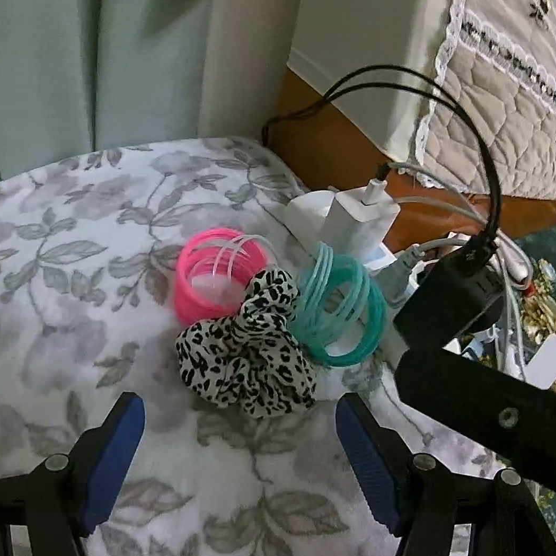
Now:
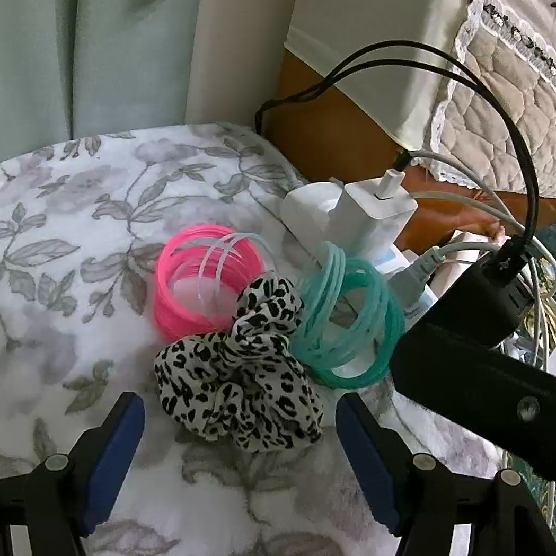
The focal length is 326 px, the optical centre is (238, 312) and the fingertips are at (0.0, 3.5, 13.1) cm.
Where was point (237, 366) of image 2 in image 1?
[244, 342]
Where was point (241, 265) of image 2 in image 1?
[249, 262]
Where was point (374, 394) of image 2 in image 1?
[364, 374]
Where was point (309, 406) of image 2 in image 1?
[304, 374]
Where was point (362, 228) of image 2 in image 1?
[350, 229]
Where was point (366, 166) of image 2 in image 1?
[359, 175]
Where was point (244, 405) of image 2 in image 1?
[250, 375]
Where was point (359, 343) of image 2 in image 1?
[345, 323]
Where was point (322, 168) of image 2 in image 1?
[322, 177]
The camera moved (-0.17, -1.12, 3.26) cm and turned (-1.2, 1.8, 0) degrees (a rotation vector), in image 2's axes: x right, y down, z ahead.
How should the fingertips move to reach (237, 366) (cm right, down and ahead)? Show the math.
Match in image 1: (244, 342)
Lens distortion: small
Corrected for the turn = (244, 342) rotated by (1.2, -1.8, 0) degrees = (234, 335)
Parallax in y = 335 - 366 = -31 px
Pixels from centre = 335 - 312 = 23 px
Depth = (focal length * move down - pixels from centre * move ahead) / parallax = (326 * (-1.12) - 23 * 3.26) / (-31) = (-365.12 - 74.98) / (-31) = -440.1 / (-31) = 14.2 cm
Right of the camera = (x - centre x) * depth / focal length = (237 - 238) * 14.2 / 326 = 0.0 cm
Down from the camera = (y - centre y) * depth / focal length = (366 - 312) * 14.2 / 326 = 2.4 cm
Offset = (right, down, depth) - fingertips = (0.0, 2.4, 14.2) - (0.0, 3.5, 13.1) = (0.0, -1.1, 1.1) cm
If I closed now, would that point be between the fingertips? maybe
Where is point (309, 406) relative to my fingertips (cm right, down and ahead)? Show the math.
Match in image 1: (304, 374)
Lens distortion: small
Corrected for the turn = (304, 374) rotated by (1.2, -1.8, 0) degrees = (293, 367)
Parallax in y = 367 - 406 = -39 px
Pixels from centre = 367 - 312 = 55 px
Depth = (focal length * move down - pixels from centre * move ahead) / parallax = (326 * (-1.12) - 55 * 3.26) / (-39) = (-365.12 - 179.3) / (-39) = -544.42 / (-39) = 14.0 cm
Right of the camera: about 3.2 cm
Down from the camera: about 4.2 cm
Offset = (right, down, depth) - fingertips = (3.2, 4.2, 14.0) - (0.0, 3.5, 13.1) = (3.2, 0.7, 0.9) cm
If I closed now, would that point be between the fingertips? maybe
